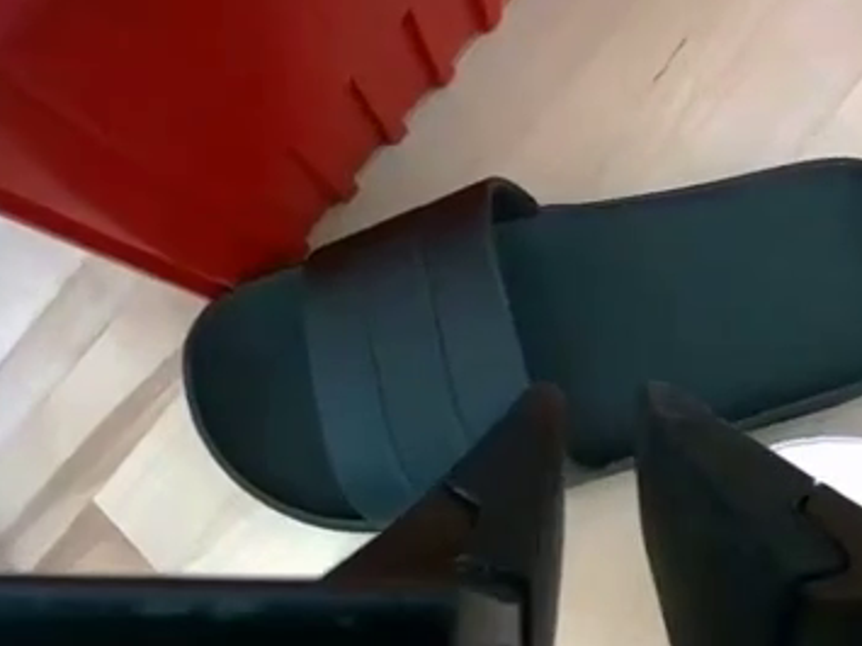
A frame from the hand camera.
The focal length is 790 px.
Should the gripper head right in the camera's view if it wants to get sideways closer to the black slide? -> yes
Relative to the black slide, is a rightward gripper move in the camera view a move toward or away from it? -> toward
